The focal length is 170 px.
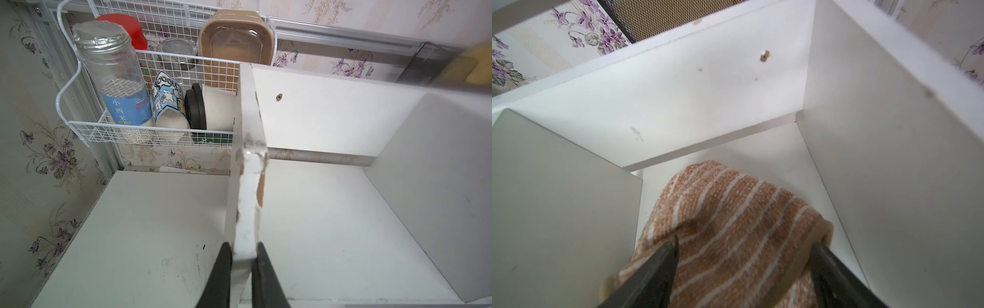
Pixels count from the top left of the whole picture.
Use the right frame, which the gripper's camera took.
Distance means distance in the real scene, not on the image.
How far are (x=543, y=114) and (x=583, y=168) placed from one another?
1.70 inches

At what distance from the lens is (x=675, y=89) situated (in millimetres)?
120

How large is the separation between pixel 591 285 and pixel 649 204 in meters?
0.068

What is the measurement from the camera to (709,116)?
0.478 feet

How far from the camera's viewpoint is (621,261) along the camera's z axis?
0.484 feet

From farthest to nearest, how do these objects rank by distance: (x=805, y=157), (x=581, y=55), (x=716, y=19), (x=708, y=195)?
(x=581, y=55) → (x=805, y=157) → (x=708, y=195) → (x=716, y=19)

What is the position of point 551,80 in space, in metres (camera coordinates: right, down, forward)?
(-0.111, -0.040, 0.102)

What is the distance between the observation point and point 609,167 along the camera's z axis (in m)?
0.160

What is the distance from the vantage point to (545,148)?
0.380 ft

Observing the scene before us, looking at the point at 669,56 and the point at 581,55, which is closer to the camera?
the point at 669,56

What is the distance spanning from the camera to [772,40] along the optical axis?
109 mm

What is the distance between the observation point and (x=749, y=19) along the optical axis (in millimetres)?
97

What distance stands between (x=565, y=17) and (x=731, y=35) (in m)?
0.378

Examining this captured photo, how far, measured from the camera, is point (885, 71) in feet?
0.198

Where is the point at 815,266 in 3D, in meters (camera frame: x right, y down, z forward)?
(0.040, 0.055, 0.090)

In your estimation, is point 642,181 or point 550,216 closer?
point 550,216

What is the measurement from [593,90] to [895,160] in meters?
0.162

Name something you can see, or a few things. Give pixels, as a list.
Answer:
- cloth (732,221)
